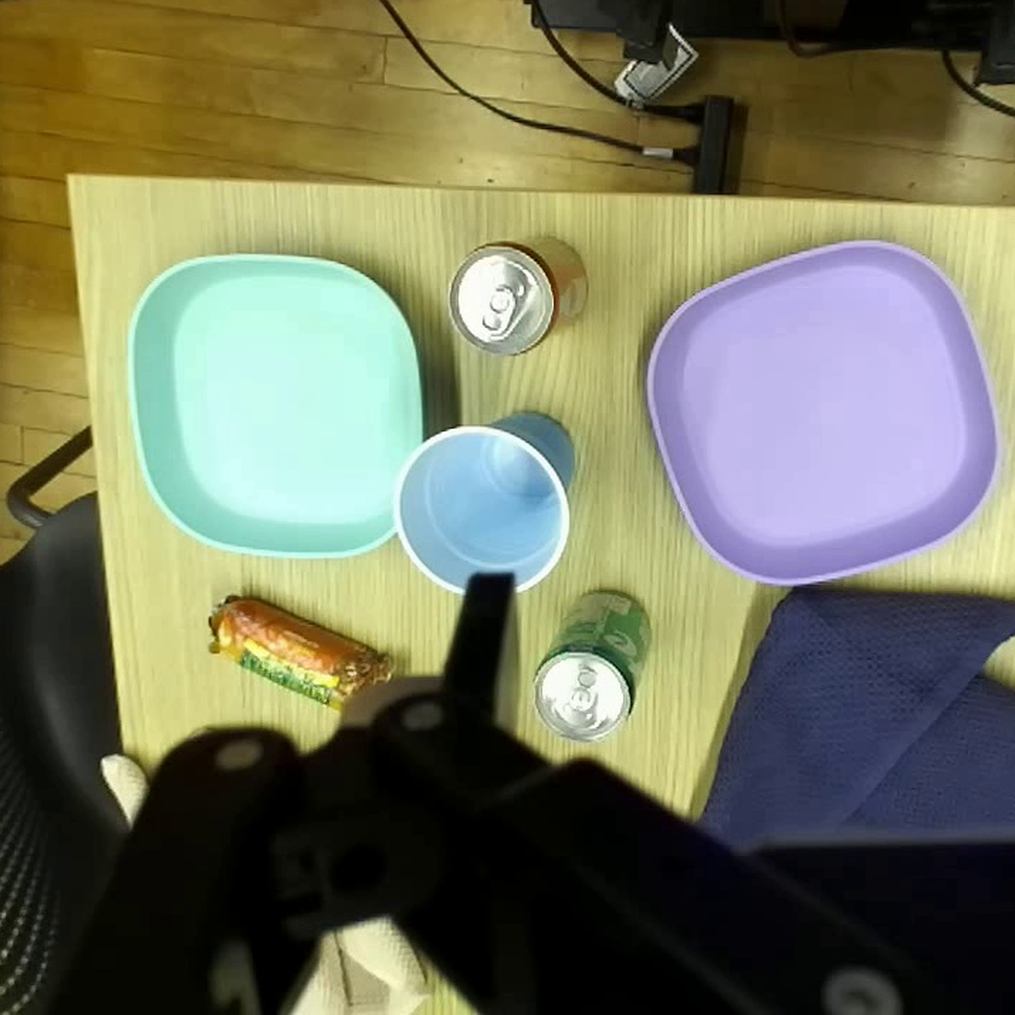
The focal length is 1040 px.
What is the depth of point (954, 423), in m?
0.596
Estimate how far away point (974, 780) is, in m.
0.612
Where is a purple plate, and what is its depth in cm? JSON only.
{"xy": [824, 420], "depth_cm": 61.0}
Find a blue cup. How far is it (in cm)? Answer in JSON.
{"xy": [483, 480], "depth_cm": 60.7}
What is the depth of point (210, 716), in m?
0.728
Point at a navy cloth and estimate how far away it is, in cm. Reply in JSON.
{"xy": [886, 743], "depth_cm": 61.4}
